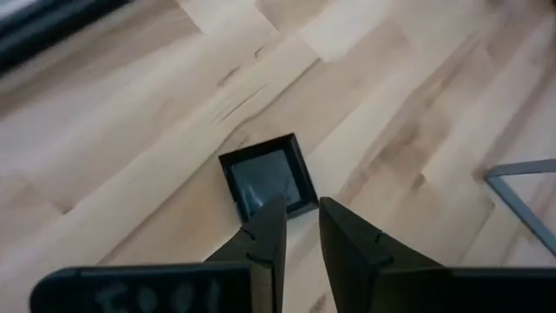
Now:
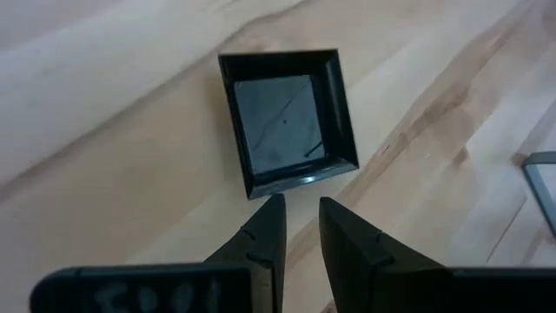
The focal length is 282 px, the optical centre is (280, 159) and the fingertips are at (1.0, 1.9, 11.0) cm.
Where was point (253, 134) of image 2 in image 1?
[247, 195]
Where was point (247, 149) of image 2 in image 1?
[244, 205]
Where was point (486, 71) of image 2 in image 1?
[434, 109]
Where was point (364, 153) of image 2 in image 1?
[331, 192]
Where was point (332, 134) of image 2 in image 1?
[302, 184]
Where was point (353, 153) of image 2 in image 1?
[315, 196]
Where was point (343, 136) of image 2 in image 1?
[308, 185]
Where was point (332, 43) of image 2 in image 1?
[293, 125]
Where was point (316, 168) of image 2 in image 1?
[292, 209]
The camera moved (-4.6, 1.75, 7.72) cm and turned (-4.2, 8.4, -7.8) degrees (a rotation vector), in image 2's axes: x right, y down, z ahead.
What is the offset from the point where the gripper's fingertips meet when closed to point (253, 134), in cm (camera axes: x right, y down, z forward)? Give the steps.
Same point in image 1: (247, 195)
Lens distortion: small
Without the rotation = (247, 195) rotated by (4.2, -8.4, 7.8) degrees = (201, 167)
Disparity in x = 201 - 253 = -52 px
Pixels from centre = 201 - 280 = -79 px
Depth = (focal length * move right - pixels from centre * move ahead) / disparity = (282 * (-4.6) - (-79) * 7.72) / (-52) = (-1297.2 - (-609.88)) / (-52) = -687.32 / (-52) = 13.2 cm
Right of the camera = (x - centre x) * depth / focal length = (253 - 280) * 13.2 / 282 = -1.3 cm
Down from the camera = (y - centre y) * depth / focal length = (134 - 159) * 13.2 / 282 = -1.2 cm
From the fingertips = (right, down, depth) - fingertips = (-1.3, -1.2, 13.2) - (1.0, 1.9, 11.0) = (-2.3, -3.1, 2.2) cm
Is that point where the fingertips would close? no
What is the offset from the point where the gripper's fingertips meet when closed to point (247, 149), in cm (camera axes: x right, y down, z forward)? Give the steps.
Same point in image 1: (244, 205)
Lens distortion: small
Without the rotation = (244, 205) rotated by (4.2, -8.4, 7.8) degrees = (197, 177)
Disparity in x = 197 - 247 = -50 px
Pixels from centre = 197 - 280 = -83 px
Depth = (focal length * move right - pixels from centre * move ahead) / disparity = (282 * (-4.6) - (-83) * 7.72) / (-50) = (-1297.2 - (-640.76)) / (-50) = -656.44 / (-50) = 13.1 cm
Right of the camera = (x - centre x) * depth / focal length = (247 - 280) * 13.1 / 282 = -1.5 cm
Down from the camera = (y - centre y) * depth / focal length = (149 - 159) * 13.1 / 282 = -0.5 cm
From the fingertips = (right, down, depth) - fingertips = (-1.5, -0.5, 13.1) - (1.0, 1.9, 11.0) = (-2.5, -2.4, 2.1) cm
Is that point where the fingertips would close? no
